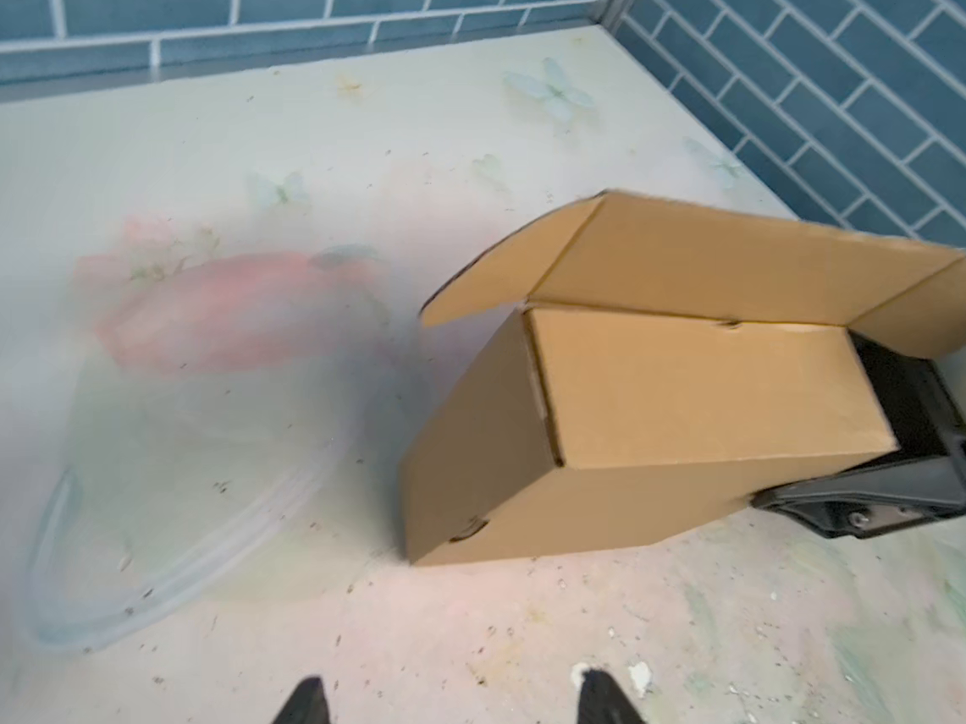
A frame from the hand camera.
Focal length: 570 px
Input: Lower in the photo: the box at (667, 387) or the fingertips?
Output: the fingertips
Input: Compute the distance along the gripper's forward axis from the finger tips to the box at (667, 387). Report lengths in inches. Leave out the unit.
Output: 4.2
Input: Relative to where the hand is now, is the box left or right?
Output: right
